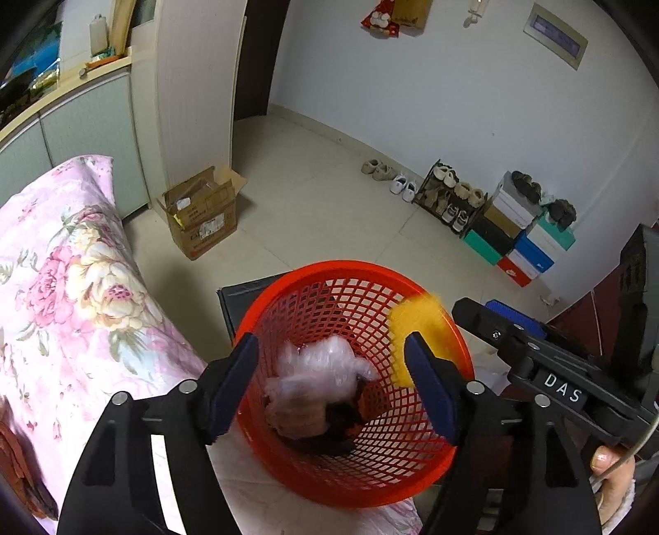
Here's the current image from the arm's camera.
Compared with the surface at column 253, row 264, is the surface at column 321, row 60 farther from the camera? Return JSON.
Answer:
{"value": true}
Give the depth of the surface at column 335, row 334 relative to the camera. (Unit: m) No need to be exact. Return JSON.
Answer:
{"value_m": 0.3}
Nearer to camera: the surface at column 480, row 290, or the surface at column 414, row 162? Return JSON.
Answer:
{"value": "surface at column 480, row 290"}
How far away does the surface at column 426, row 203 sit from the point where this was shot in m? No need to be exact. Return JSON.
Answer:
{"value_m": 1.5}
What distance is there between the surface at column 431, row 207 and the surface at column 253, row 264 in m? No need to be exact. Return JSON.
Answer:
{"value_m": 1.1}
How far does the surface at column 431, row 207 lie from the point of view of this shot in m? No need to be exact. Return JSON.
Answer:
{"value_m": 1.5}
